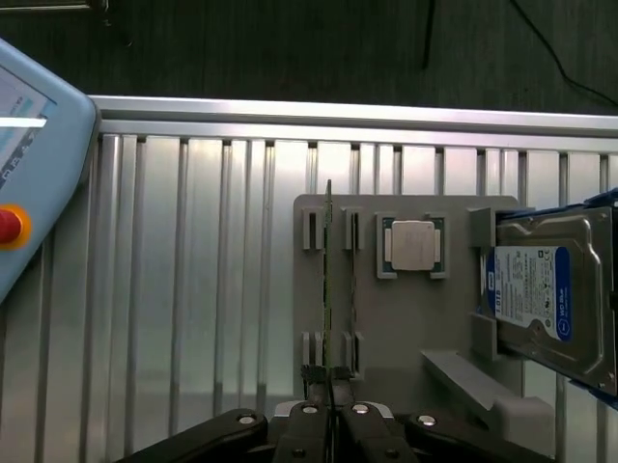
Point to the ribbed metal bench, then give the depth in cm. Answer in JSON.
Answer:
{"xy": [192, 289], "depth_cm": 34.7}

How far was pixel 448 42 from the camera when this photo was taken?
124.7 centimetres

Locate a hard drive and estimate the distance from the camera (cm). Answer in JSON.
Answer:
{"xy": [541, 289], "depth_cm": 25.4}

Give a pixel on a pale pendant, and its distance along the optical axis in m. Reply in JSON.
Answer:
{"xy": [38, 165], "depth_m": 0.309}

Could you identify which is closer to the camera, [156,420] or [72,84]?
[156,420]

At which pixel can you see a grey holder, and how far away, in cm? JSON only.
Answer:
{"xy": [406, 329], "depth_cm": 34.2}

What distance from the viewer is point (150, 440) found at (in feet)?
1.119

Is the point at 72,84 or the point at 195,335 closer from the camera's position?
the point at 195,335

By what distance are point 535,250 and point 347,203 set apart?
154 millimetres

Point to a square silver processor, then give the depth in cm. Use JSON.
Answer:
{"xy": [415, 243], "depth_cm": 33.1}

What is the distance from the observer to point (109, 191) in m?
0.348

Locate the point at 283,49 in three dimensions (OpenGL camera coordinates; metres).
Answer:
(-0.080, 0.601, -1.219)

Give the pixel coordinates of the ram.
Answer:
(325, 289)

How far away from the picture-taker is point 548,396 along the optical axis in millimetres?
352

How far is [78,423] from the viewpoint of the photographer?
33.9 cm

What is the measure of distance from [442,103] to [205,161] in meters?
1.091

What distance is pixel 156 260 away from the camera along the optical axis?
13.65 inches

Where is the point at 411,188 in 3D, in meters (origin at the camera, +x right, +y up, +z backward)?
(0.096, 0.044, -0.353)

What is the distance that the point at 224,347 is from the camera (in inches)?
13.62

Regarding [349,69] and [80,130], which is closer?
[80,130]

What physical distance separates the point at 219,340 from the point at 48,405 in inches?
6.46

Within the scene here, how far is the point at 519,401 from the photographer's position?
0.694 ft

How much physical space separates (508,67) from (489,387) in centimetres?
131.4
